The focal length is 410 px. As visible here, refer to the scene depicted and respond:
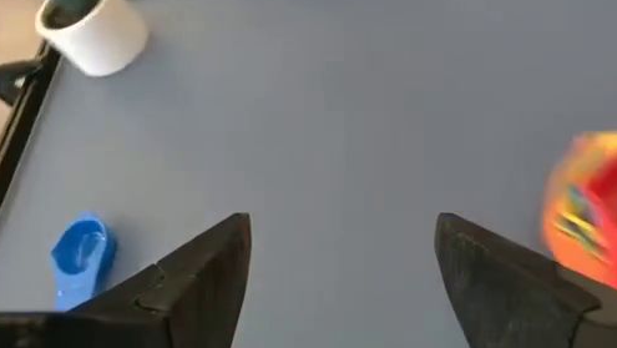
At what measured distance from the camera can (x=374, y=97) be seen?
0.363 metres

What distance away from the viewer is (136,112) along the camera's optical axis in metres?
0.441

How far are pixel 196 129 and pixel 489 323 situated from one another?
1.195 feet

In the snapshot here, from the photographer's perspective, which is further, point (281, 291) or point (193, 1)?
point (193, 1)

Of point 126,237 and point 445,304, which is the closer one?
point 445,304

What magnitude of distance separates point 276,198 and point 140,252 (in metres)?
0.131

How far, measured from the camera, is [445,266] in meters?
0.100

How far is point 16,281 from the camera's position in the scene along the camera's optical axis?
0.380 meters

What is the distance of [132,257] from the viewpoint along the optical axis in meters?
0.357

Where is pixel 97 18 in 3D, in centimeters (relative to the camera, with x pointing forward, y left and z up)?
(43.6, 23.2, 17.2)

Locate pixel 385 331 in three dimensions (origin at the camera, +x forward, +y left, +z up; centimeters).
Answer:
(27.1, -5.1, -10.4)

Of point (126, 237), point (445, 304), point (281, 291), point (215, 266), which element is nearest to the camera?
point (215, 266)

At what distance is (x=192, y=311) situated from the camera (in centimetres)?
6.7

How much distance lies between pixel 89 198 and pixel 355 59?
0.981 feet

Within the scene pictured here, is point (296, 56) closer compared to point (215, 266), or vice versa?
point (215, 266)

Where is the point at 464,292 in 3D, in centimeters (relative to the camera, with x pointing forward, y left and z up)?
(9.1, -3.5, -2.6)

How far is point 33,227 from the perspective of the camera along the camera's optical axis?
407 millimetres

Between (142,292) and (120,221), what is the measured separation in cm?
35.0

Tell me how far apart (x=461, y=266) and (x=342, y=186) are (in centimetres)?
24.2

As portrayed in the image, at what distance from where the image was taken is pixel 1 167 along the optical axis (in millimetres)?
445

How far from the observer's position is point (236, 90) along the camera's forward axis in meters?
0.415

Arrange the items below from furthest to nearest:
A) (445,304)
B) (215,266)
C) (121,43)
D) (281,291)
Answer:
1. (121,43)
2. (281,291)
3. (445,304)
4. (215,266)

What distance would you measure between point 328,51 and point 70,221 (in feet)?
1.003
